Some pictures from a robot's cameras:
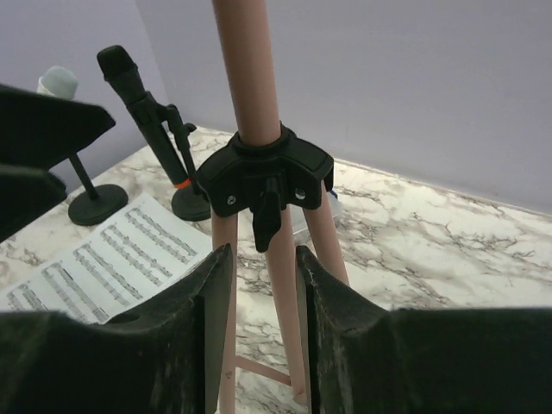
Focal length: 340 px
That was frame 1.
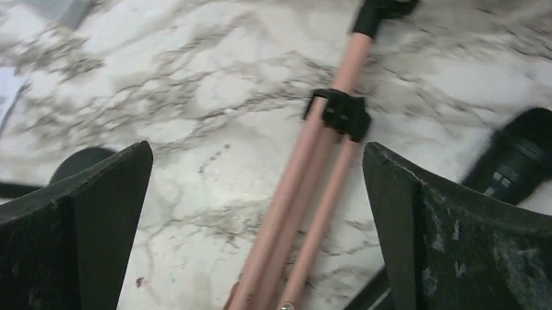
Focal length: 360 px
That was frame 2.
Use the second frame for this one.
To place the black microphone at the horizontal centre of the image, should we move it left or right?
left
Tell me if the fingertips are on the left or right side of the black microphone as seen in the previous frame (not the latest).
right
